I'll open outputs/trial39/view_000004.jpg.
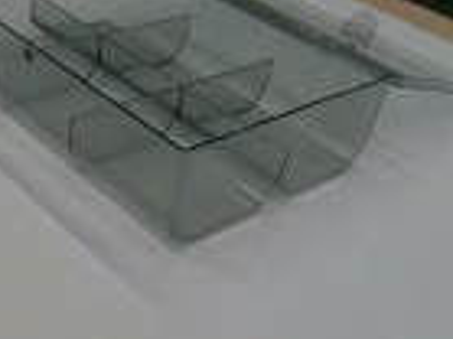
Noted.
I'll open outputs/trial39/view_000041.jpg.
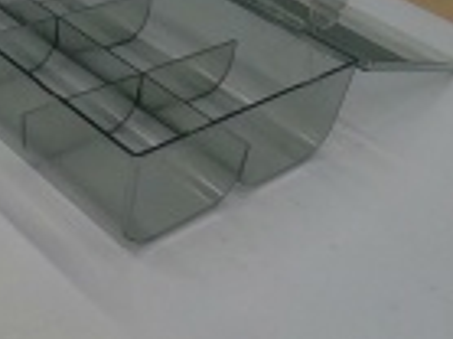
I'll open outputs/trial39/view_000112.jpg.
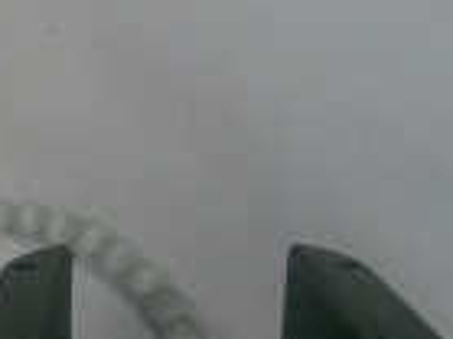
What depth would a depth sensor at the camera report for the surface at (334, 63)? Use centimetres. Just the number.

14.9

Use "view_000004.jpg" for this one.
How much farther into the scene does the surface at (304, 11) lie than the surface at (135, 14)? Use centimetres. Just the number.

8.0

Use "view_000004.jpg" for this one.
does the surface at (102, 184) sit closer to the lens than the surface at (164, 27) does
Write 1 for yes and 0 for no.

1

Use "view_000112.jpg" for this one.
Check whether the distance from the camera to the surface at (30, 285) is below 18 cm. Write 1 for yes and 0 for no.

1

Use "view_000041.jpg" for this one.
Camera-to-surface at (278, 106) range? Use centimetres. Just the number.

27.6

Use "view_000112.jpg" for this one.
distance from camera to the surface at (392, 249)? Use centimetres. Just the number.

13.7

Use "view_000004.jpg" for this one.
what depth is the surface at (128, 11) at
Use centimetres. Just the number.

42.1

